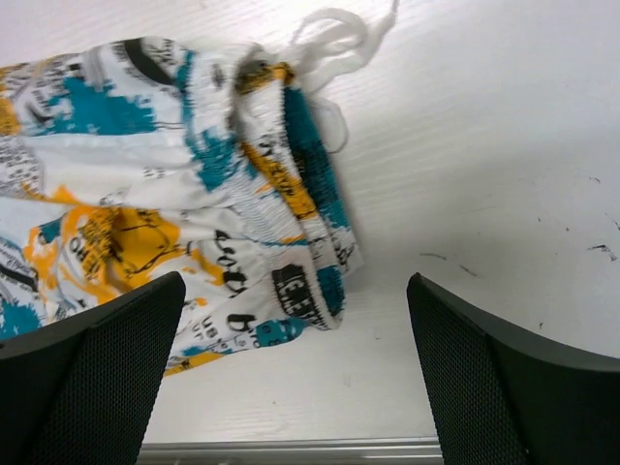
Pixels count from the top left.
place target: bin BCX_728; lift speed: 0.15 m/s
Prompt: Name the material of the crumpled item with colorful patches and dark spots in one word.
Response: Fabric

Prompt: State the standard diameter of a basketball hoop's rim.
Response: A standard basketball hoop's rim is 18 inches, or about 46 cm, in diameter.

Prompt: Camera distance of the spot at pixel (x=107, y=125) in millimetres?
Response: 198 mm

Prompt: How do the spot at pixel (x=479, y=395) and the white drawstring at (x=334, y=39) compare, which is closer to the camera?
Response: the spot at pixel (x=479, y=395)

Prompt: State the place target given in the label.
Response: The place target is bin BCX_728.

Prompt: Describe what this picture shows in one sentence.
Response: A gripper's two dark fingers are over a pale, scuffed surface where a crumpled white, teal and orange cloth item with dark spots lies beside a loose white cord.

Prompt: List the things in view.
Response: A patterned piece of fabric, a white cord, a pale scuffed surface and two dark gripper fingers are in view.

